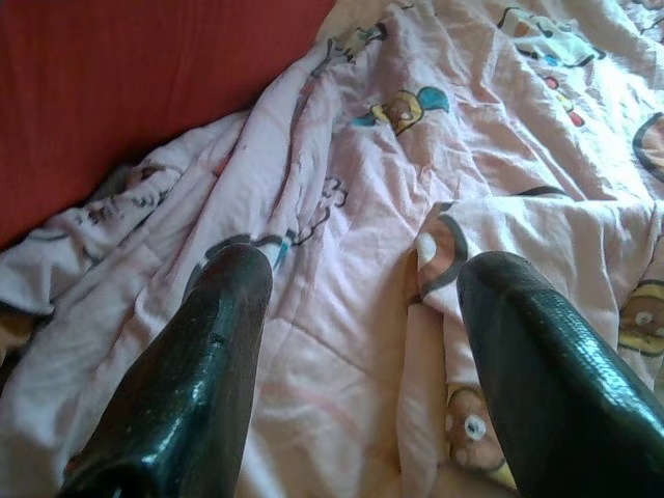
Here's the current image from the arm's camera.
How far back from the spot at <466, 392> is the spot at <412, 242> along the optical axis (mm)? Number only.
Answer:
155
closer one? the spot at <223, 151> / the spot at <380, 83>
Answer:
spot at <223, 151>
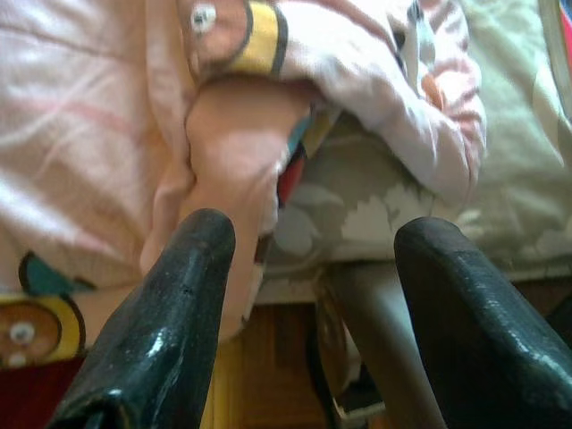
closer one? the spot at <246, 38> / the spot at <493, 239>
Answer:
spot at <246, 38>
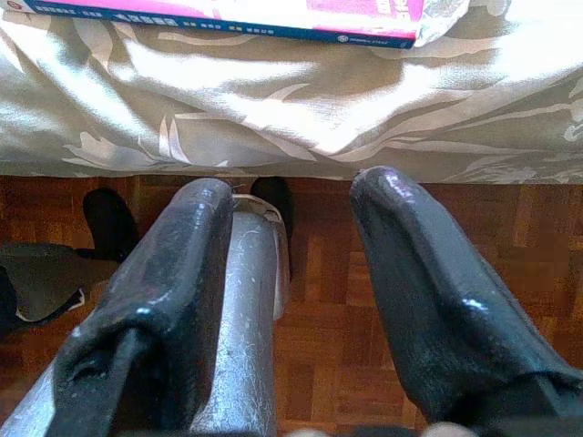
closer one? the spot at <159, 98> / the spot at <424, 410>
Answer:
spot at <424, 410>
